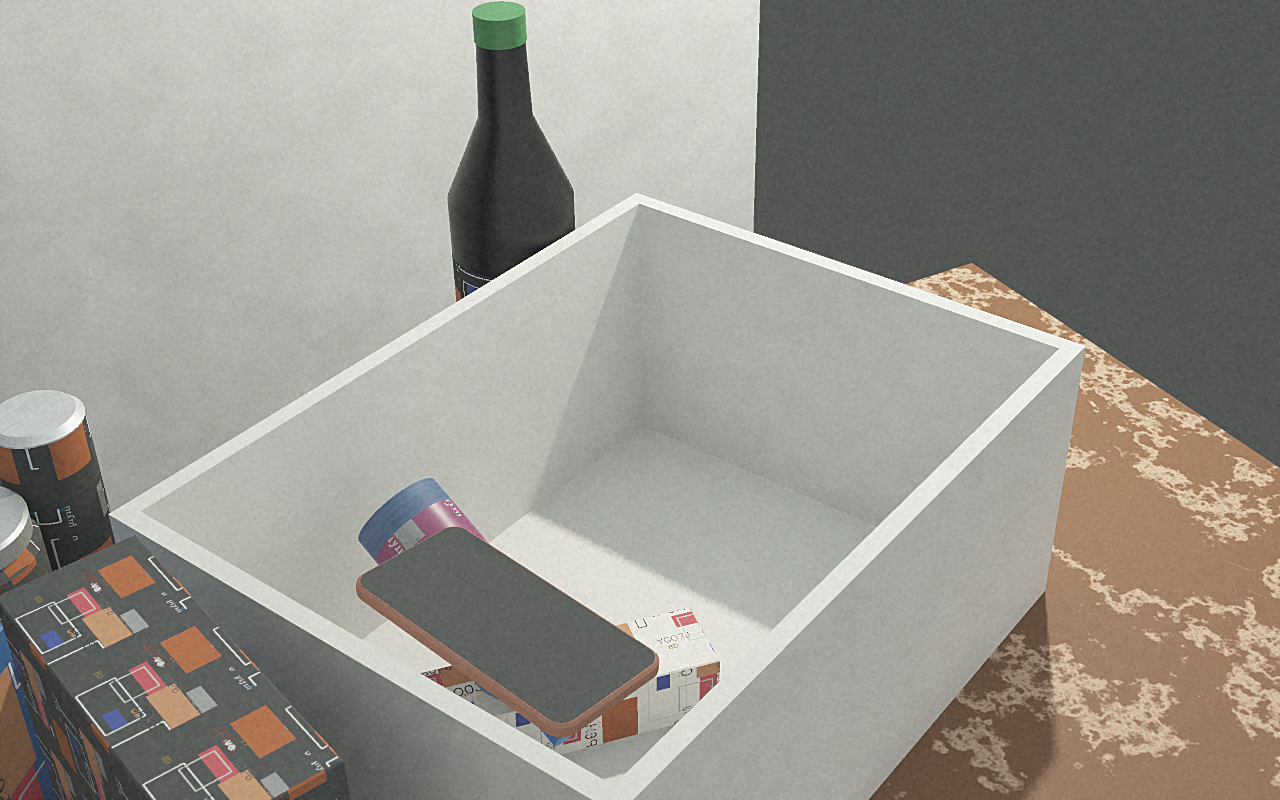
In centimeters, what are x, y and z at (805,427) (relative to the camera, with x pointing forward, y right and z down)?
(100.5, 10.2, 1.7)

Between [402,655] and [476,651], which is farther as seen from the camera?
[402,655]

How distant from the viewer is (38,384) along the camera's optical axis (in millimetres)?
1298

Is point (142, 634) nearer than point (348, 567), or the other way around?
point (142, 634)

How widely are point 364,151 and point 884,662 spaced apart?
735 mm

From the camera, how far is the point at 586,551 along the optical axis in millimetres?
990

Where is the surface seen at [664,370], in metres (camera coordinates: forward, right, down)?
(1.060, 0.016, -0.019)

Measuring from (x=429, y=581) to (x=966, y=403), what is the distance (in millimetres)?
327

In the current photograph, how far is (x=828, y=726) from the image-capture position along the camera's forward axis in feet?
2.455

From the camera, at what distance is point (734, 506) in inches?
40.34

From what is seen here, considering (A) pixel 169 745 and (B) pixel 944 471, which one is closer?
(A) pixel 169 745

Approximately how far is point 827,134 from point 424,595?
2.587m

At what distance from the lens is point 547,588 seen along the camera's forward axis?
779 mm

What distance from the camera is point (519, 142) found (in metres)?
0.943

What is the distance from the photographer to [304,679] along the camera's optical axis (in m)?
0.711

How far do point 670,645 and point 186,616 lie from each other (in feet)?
0.995

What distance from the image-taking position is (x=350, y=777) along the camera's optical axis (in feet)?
2.385

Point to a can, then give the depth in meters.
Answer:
[55, 473], 0.884 meters
